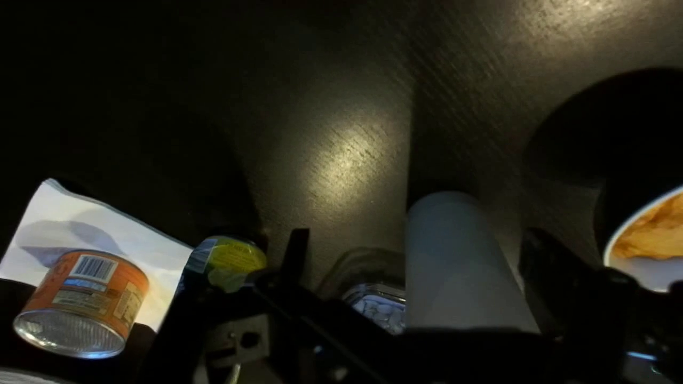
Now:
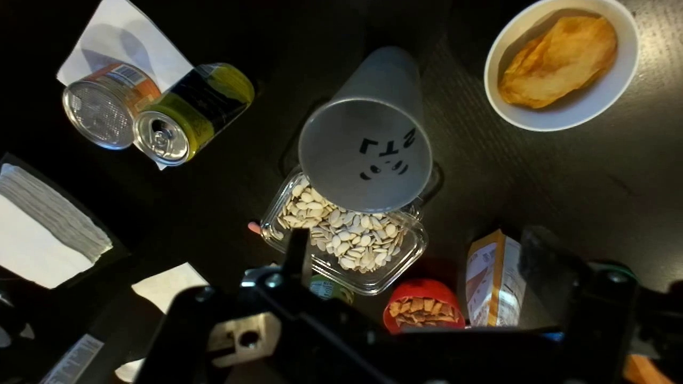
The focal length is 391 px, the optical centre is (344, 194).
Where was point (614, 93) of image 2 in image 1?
out of view
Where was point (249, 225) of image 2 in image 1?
hidden
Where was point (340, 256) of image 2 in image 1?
out of view
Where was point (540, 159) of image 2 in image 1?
hidden
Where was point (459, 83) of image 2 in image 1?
[535, 216]
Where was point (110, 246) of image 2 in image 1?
out of view
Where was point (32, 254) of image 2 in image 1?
out of view
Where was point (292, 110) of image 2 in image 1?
[316, 265]
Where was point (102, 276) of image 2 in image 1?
out of view
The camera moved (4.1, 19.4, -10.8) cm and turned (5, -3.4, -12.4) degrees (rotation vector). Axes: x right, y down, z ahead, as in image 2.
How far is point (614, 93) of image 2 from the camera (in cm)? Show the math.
In image 1: out of view, so can't triangulate
Depth by eye ≈ 32.3 cm
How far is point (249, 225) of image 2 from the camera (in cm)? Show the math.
In image 1: hidden, so can't triangulate
Depth by eye ≈ 60.2 cm
